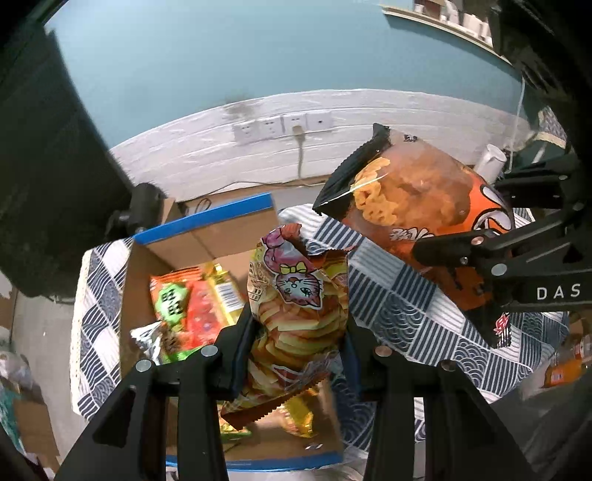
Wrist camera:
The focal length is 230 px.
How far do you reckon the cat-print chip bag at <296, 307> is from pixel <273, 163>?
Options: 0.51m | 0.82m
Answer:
0.82m
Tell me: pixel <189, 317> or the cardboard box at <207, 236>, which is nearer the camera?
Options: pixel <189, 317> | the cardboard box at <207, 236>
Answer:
pixel <189, 317>
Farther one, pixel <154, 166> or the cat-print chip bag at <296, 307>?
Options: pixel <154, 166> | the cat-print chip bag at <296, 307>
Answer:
pixel <154, 166>
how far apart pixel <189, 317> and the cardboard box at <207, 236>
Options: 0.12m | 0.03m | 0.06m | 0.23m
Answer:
0.12m
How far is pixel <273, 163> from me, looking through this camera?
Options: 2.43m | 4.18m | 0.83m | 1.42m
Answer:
0.83m
